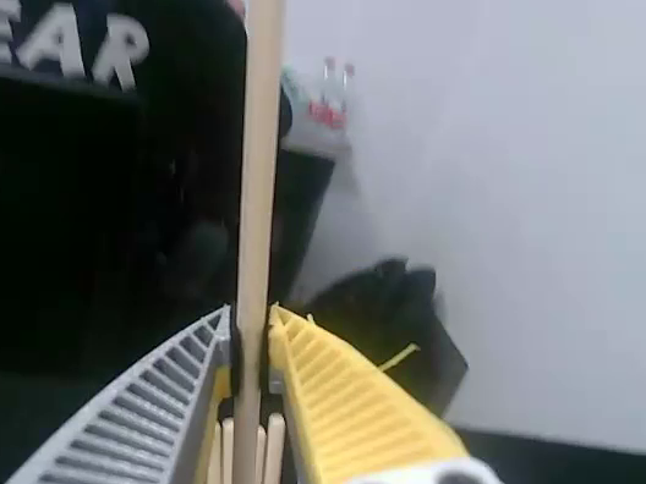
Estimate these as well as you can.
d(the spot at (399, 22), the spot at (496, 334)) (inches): 26.8
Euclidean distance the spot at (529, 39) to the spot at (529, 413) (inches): 24.4
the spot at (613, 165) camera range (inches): 29.5
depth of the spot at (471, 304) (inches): 38.5
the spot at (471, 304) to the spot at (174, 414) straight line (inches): 36.7
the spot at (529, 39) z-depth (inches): 38.3
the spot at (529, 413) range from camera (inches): 31.7
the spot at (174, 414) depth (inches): 3.7
